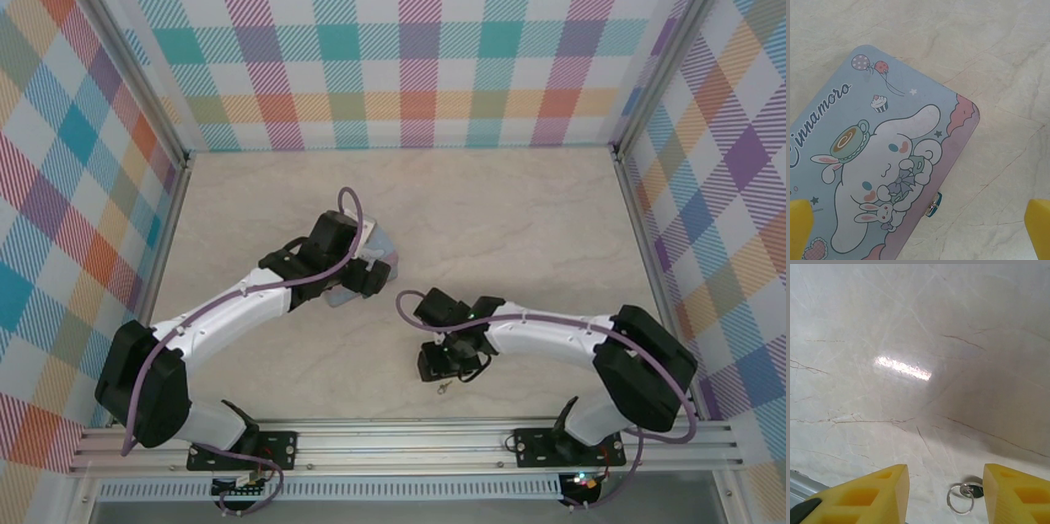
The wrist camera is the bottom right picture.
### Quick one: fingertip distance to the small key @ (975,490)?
3.6 cm

